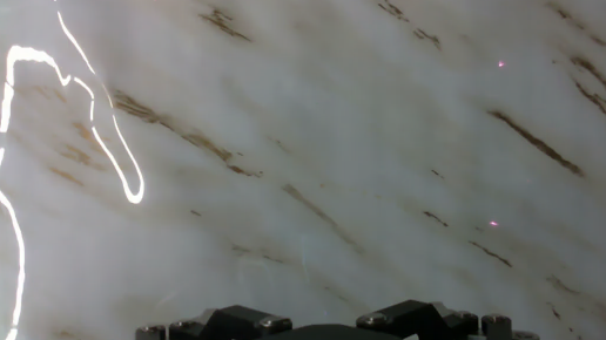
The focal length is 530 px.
Is it more than 9 in from the camera to the point at (110,244)? Answer yes or no. -> Yes
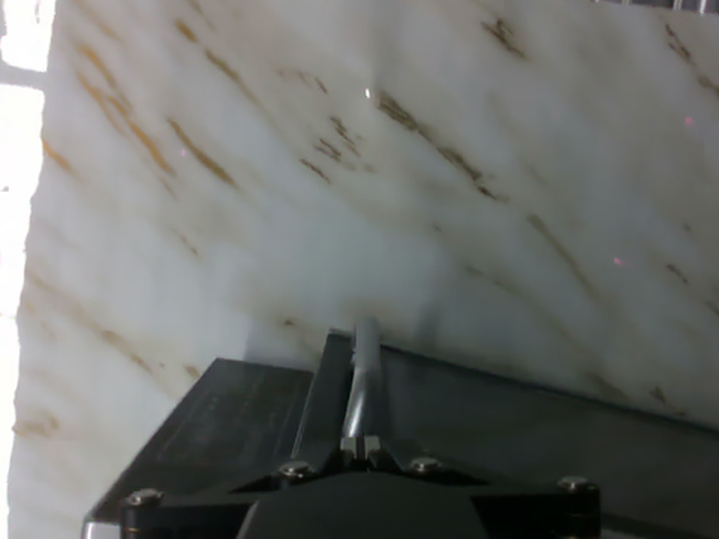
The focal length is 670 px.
Is it more than 14 in from the camera to the point at (69,211)? Answer yes or no. -> Yes
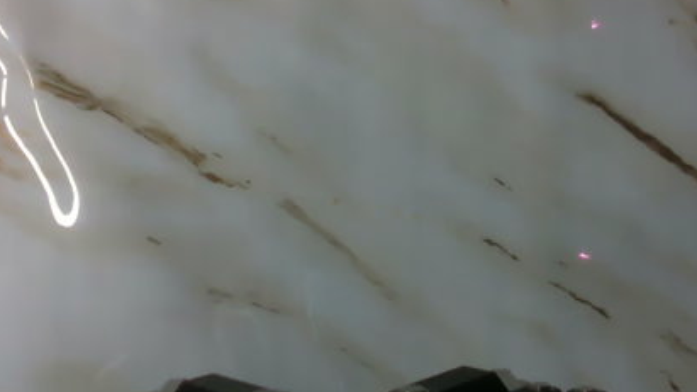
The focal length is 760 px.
Is it more than 9.7 in from the camera to the point at (614,299)? Answer yes or no. -> Yes
